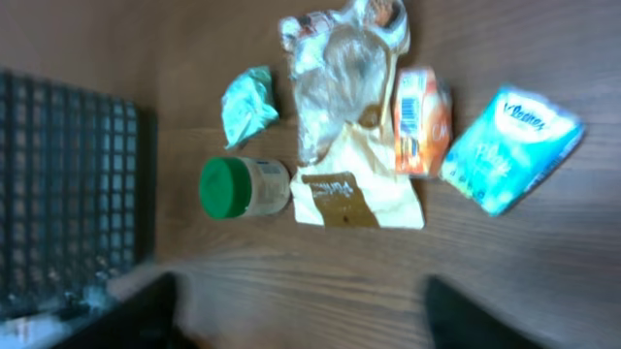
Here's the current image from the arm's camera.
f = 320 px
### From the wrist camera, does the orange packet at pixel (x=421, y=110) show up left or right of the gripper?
right

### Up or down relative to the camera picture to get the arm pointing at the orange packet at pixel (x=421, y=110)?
up

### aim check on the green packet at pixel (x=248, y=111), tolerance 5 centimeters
nope

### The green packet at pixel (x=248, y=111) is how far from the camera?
38.4 centimeters

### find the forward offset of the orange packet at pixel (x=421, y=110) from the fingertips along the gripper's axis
14.5 centimeters

